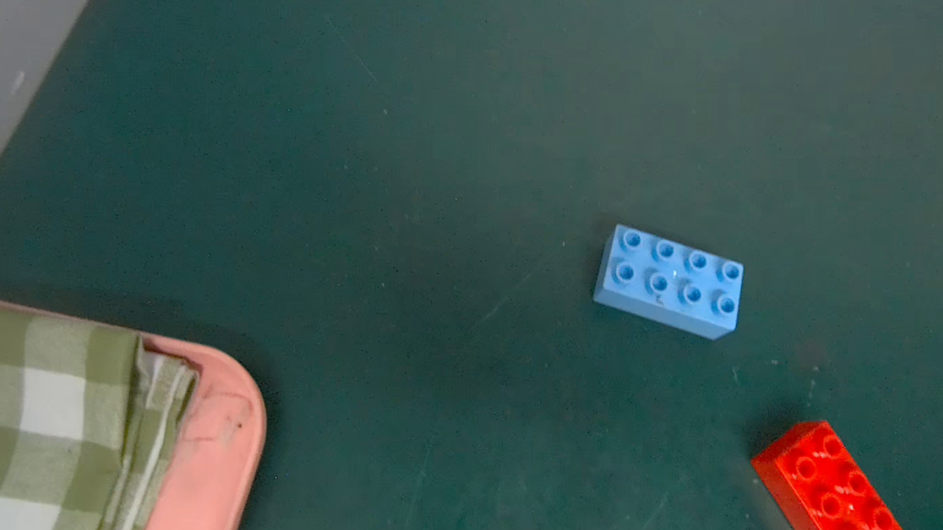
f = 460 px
1. On a centred gripper, which side is a bumper pad against the long blue brick at (664,280) least needed, left or right?
left
2. If the camera rolled a half turn around its lens axis, which side of the image would the long blue brick at (664,280) be on, left or right?
left
